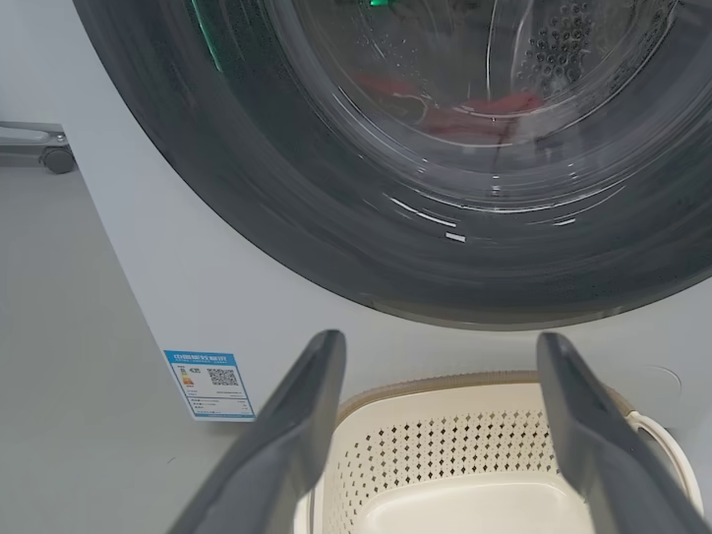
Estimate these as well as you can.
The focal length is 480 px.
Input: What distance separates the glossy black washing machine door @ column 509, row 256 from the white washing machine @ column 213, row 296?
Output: The Euclidean distance from the glossy black washing machine door @ column 509, row 256 to the white washing machine @ column 213, row 296 measures 24.4 cm.
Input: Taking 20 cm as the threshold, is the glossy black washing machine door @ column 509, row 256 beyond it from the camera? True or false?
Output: true
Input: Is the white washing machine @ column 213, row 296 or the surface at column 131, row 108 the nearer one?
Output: Of the white washing machine @ column 213, row 296 and the surface at column 131, row 108, the shallower in depth is the surface at column 131, row 108.
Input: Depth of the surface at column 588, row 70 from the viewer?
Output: The distance between the lens and the surface at column 588, row 70 is 33.9 cm.
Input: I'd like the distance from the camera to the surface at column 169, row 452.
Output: From the lens, the surface at column 169, row 452 is about 54.3 cm away.
